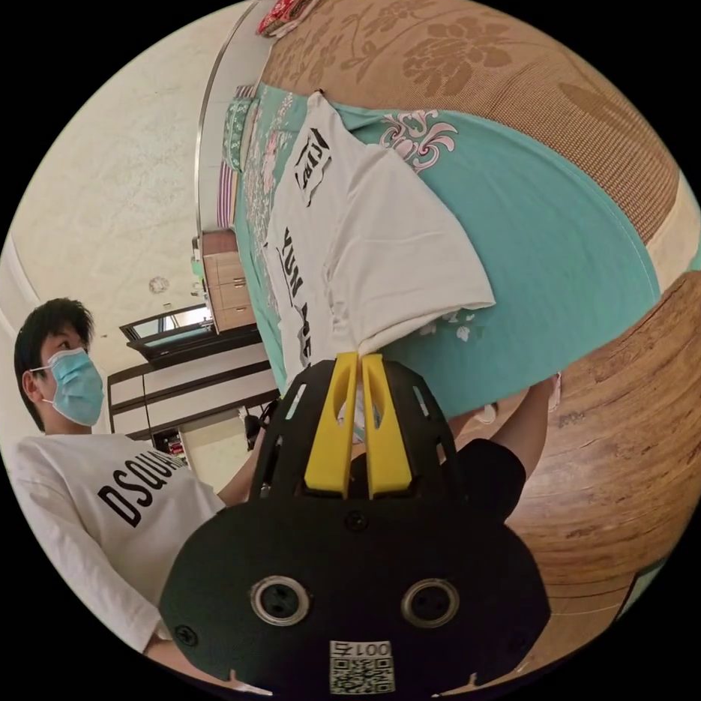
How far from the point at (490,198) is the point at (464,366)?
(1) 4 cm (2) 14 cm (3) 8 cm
2
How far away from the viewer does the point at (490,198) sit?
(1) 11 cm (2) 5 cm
1
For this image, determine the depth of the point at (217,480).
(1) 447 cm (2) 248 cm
2
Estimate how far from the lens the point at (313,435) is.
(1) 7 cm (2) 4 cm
1
